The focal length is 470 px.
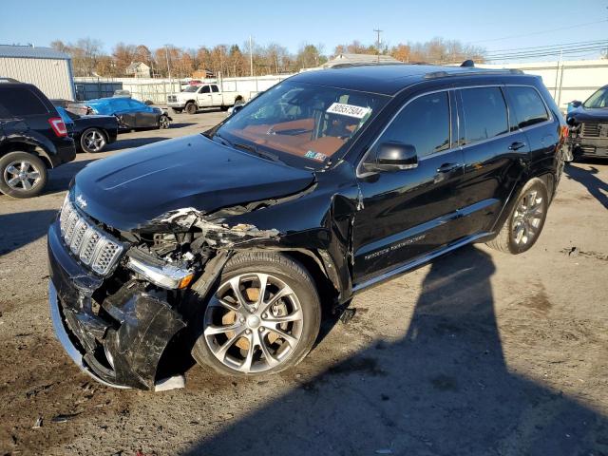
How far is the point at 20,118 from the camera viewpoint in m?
7.91

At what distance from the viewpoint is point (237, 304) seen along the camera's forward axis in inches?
117

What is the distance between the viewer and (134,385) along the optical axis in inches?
105

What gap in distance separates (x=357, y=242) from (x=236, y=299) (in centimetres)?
98

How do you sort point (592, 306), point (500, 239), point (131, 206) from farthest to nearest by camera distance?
point (500, 239) → point (592, 306) → point (131, 206)

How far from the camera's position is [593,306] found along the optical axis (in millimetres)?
4230

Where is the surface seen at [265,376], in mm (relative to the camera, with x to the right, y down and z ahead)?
(-259, 1000, 3145)

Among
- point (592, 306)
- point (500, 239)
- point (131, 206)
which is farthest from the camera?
point (500, 239)

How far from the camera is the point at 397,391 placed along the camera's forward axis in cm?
304

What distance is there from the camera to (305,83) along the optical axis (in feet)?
14.2

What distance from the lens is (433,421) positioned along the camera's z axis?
279 centimetres

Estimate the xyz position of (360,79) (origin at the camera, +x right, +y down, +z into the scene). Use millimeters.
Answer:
(482, -1268, 3988)

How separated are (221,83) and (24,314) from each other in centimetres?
4014

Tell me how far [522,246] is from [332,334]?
2.92 m

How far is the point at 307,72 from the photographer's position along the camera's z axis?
4648mm

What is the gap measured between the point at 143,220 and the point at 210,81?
4202 cm

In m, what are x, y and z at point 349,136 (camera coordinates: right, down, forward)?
(0.34, -0.69, 3.50)

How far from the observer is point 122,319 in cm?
261

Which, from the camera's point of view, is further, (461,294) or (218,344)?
(461,294)

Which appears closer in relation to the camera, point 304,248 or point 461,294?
point 304,248

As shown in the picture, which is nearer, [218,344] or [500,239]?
[218,344]

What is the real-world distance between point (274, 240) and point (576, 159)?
10.6m

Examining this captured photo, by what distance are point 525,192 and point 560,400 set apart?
8.74 feet
